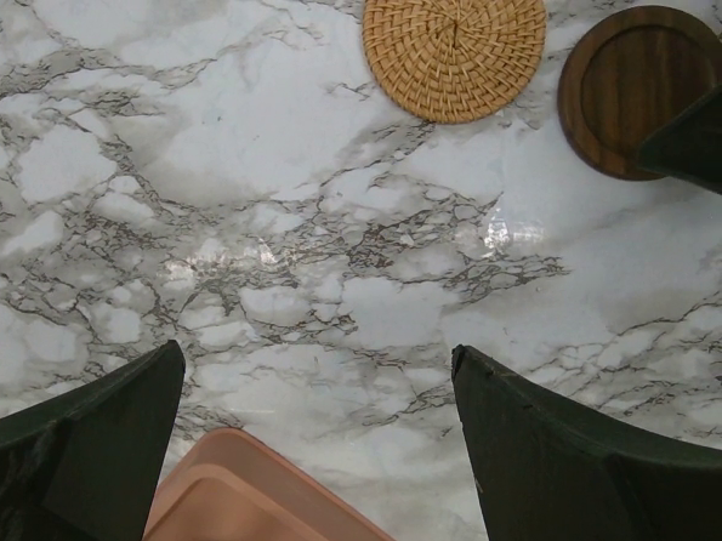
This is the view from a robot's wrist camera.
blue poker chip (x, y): not visible
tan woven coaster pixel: <455, 55>
